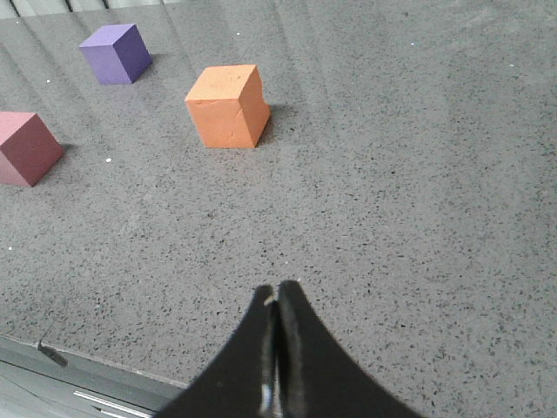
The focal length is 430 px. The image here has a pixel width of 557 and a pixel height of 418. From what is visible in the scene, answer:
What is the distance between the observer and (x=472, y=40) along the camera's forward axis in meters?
0.50

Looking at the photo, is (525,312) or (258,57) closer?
(525,312)

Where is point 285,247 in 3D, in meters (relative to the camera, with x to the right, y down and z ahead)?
(0.008, 0.040, 0.348)

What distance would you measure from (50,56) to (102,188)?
430 millimetres

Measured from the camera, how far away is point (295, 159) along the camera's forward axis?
1.381 feet

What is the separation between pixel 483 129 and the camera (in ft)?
1.29

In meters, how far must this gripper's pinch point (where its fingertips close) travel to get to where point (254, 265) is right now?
0.23

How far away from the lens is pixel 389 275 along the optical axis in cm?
31.0

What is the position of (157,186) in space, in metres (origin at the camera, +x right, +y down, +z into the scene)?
(-0.122, -0.012, 0.440)

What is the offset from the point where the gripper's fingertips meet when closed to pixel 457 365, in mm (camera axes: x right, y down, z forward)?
(106, 68, 142)

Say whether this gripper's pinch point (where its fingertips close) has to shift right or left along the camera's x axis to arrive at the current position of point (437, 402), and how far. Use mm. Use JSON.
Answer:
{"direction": "right", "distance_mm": 89}

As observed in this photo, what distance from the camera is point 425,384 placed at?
255 mm

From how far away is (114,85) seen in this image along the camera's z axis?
24.26 inches

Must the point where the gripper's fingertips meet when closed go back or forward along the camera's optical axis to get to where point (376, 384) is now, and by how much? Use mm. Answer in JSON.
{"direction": "back", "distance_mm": 47}

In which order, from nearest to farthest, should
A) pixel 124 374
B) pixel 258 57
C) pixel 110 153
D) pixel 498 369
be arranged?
pixel 498 369 → pixel 124 374 → pixel 110 153 → pixel 258 57

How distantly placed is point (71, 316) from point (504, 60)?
1.585ft

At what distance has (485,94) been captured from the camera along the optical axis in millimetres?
426

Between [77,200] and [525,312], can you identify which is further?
[77,200]

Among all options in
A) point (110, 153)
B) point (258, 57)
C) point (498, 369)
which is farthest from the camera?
point (258, 57)

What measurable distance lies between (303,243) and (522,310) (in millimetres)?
157

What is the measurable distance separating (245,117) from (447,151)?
191 millimetres

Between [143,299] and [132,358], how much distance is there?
0.161 feet

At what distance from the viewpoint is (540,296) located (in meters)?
0.28

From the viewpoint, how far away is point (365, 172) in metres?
0.39

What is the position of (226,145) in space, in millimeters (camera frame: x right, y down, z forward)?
(-52, -57, 457)

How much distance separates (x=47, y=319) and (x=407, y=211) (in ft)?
1.00
